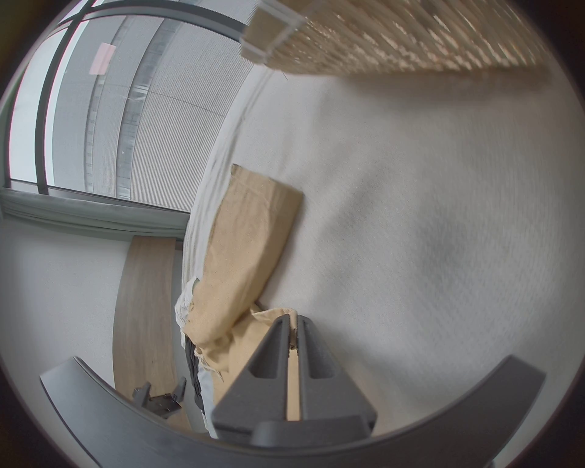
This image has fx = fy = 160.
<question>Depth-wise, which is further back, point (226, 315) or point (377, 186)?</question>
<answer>point (226, 315)</answer>
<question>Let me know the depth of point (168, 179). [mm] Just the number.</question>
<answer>976</answer>
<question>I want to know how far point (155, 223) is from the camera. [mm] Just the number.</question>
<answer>1024</answer>
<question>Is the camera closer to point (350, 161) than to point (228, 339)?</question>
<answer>Yes</answer>
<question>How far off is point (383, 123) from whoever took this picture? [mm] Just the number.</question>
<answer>71</answer>
